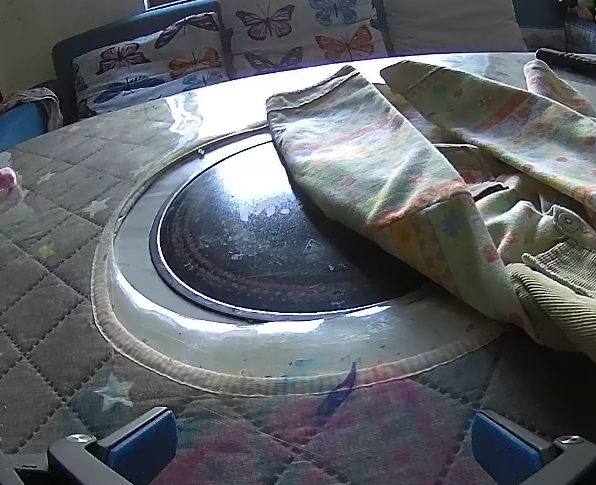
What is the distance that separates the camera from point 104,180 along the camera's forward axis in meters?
0.39

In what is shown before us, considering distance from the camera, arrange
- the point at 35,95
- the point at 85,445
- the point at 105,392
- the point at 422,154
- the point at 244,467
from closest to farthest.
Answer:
the point at 85,445
the point at 244,467
the point at 105,392
the point at 422,154
the point at 35,95

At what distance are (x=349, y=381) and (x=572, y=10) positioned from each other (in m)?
2.27

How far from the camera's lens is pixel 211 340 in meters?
0.22

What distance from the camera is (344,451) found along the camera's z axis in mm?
160

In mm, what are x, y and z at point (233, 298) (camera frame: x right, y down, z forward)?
(-35, 30, 245)

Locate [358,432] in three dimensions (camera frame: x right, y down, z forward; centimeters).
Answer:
(2.3, 7.3, 16.6)

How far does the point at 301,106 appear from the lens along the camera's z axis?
0.43 meters

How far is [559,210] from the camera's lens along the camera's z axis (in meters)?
0.23

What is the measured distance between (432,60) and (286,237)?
17.18 inches

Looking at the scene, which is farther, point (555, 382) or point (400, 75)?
point (400, 75)

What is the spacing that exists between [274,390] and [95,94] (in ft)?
5.60

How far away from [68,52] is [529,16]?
2.01m

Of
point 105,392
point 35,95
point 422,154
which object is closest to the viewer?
point 105,392

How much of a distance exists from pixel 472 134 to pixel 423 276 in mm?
160

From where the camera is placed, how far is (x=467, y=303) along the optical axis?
0.699ft

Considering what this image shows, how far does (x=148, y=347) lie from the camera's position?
221 mm

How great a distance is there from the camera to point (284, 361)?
0.664 feet

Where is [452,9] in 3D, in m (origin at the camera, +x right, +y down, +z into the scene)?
(0.609, -0.977, 1.637)

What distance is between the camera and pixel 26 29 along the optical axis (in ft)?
5.33

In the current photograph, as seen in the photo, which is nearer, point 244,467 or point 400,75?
point 244,467

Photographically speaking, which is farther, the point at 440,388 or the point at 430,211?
the point at 430,211

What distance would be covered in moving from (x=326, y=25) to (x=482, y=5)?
2.206 feet
